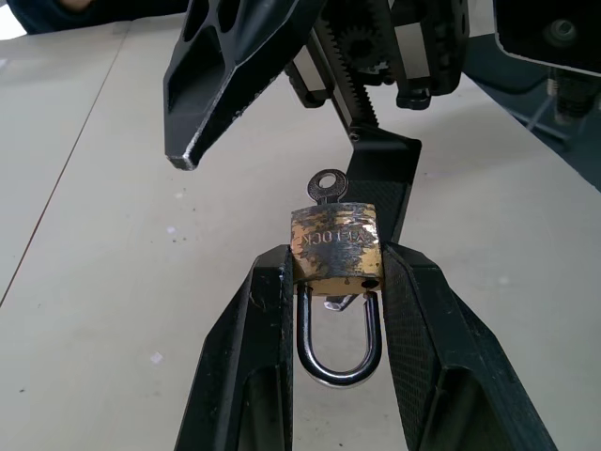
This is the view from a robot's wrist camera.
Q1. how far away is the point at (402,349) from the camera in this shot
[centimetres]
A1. Around 7.6 centimetres.

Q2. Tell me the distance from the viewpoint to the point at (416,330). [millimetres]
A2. Maybe 68 millimetres.

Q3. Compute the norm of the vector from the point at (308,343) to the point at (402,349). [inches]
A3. Estimated: 0.9 inches.

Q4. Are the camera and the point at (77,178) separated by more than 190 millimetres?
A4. yes

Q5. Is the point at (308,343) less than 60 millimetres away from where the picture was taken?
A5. no

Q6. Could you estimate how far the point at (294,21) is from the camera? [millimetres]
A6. Depth: 67 millimetres.

